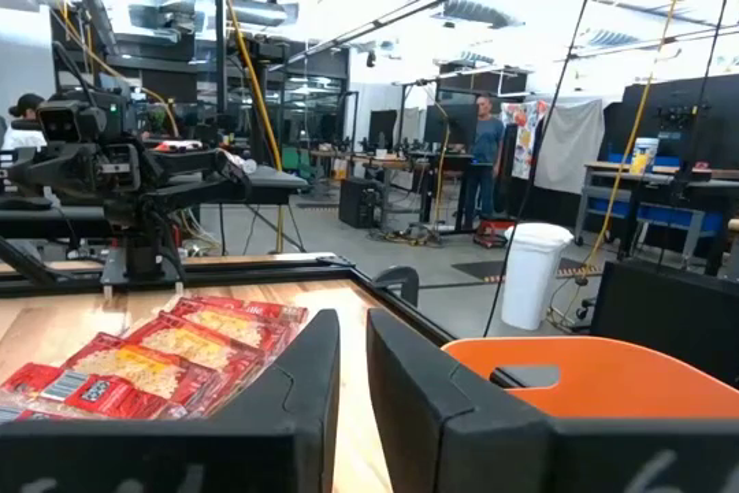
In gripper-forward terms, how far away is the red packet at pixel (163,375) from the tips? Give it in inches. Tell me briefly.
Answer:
Around 9.9 inches forward.
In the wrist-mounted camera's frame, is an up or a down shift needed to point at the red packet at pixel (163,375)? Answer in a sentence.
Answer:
Head down to aim at the red packet at pixel (163,375).
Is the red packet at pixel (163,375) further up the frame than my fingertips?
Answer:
No.
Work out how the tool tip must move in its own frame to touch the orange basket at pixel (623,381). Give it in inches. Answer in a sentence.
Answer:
You'd move 9.0 inches to the right, 6.3 inches down and 7.4 inches forward.
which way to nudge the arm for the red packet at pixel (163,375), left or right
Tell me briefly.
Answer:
My answer: left.
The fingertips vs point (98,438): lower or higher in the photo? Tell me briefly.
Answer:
In the photo, the fingertips appear higher than point (98,438).
